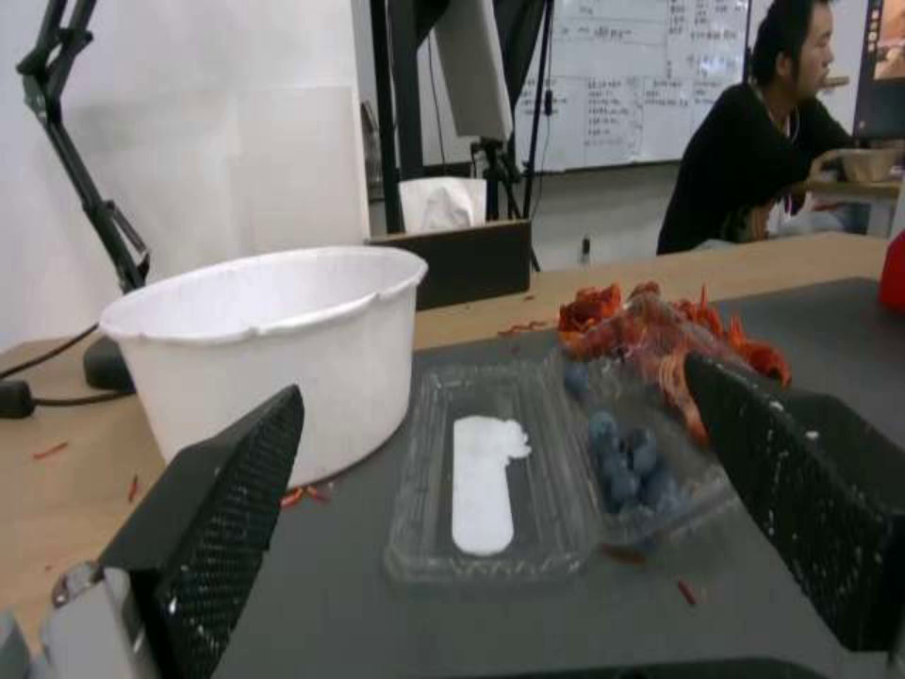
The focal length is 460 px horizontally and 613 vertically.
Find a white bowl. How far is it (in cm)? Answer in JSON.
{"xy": [273, 331], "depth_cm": 25.1}
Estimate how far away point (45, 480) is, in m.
0.34
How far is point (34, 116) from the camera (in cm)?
57.7
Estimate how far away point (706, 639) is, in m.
0.19
